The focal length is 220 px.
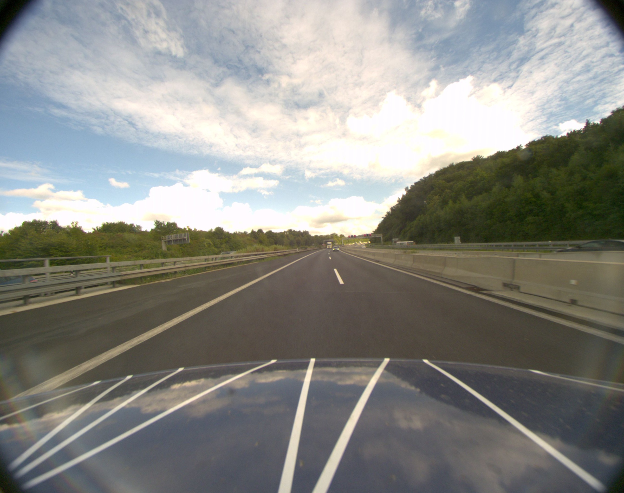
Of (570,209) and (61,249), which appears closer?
(61,249)

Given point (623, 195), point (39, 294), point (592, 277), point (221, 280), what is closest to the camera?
point (592, 277)

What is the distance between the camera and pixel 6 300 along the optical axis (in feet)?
18.7

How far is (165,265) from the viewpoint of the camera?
12.1 metres

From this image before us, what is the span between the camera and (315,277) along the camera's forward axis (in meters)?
11.4

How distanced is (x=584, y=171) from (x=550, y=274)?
4963cm

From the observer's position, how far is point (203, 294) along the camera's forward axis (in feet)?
26.4

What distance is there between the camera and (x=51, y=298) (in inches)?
302

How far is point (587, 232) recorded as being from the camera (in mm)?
32454

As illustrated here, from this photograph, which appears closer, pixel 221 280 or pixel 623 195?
pixel 221 280

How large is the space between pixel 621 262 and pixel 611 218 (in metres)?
38.5

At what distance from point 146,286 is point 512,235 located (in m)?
61.3

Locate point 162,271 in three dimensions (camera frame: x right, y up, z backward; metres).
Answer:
(-7.65, -1.13, -11.14)

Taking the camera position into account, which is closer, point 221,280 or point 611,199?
point 221,280

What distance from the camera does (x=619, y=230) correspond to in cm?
2837

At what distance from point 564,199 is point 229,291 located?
52.6 meters

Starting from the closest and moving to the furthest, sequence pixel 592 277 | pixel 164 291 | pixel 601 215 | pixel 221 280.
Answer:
pixel 592 277, pixel 164 291, pixel 221 280, pixel 601 215

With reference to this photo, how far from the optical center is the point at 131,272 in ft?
34.1

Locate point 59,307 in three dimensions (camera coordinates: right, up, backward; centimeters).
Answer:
(-771, -177, -666)

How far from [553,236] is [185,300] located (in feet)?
178

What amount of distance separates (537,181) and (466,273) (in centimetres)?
5303

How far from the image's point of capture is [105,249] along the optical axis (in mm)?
49215

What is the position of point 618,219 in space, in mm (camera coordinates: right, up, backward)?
(39697, 3822, -28488)
